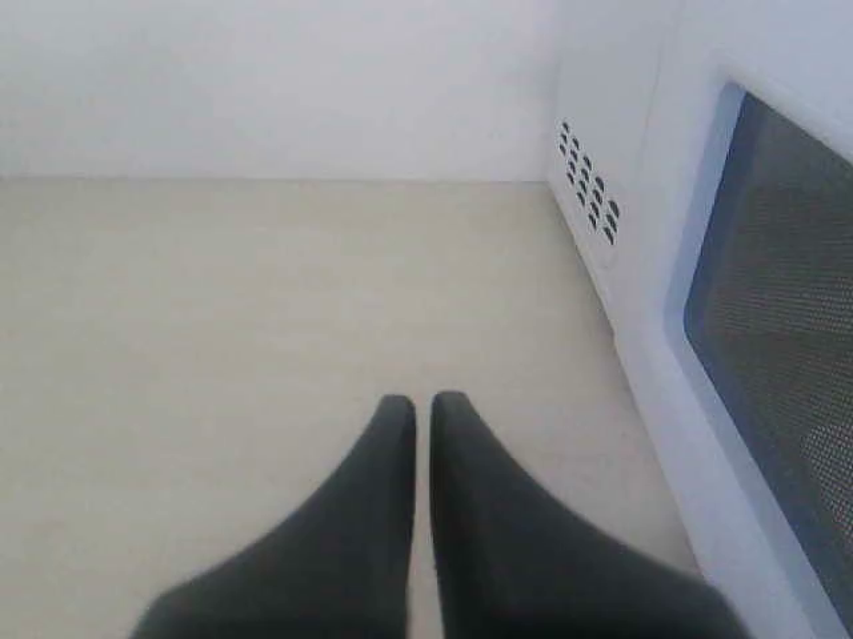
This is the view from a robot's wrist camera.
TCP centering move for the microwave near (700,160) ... right by 118 mm, up by 24 mm
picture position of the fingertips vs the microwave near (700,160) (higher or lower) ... lower
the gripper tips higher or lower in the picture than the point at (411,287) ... lower
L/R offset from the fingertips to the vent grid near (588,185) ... right by 115 mm
